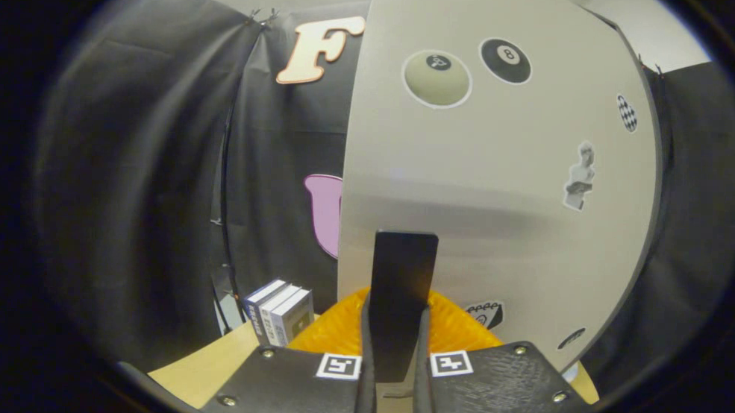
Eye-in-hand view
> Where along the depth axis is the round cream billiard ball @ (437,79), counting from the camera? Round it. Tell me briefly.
Maybe 14 centimeters.
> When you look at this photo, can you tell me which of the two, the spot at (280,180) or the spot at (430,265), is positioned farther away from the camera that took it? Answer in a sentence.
The spot at (280,180) lies farther out.
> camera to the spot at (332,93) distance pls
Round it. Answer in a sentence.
It's roughly 63 centimeters from the lens.
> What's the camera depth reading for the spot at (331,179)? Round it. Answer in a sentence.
The spot at (331,179) sits about 69 centimeters away.
